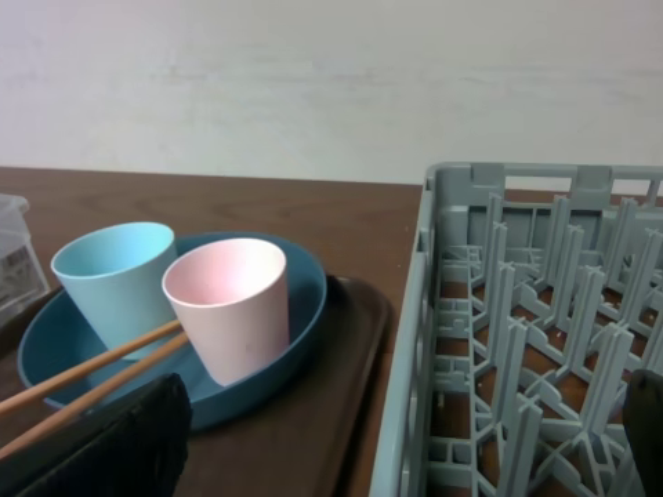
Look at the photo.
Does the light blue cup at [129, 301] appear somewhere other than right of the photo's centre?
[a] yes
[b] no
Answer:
a
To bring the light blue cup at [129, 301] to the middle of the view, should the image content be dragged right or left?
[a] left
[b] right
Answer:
b
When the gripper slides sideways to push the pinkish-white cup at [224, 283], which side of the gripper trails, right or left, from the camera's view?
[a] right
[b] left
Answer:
a
